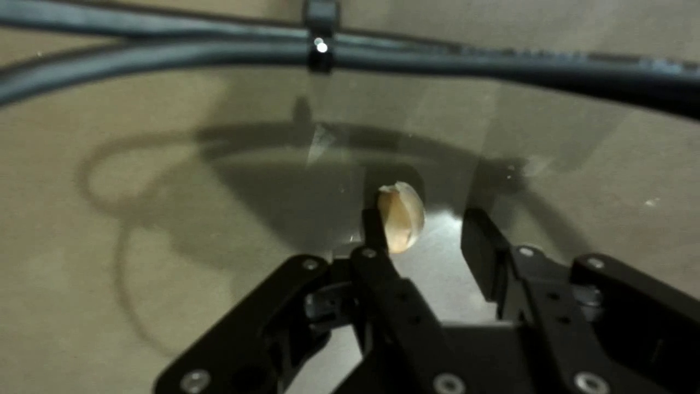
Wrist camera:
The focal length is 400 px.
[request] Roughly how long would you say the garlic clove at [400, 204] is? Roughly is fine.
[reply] about 3 cm
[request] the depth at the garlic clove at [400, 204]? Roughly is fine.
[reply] about 15 cm
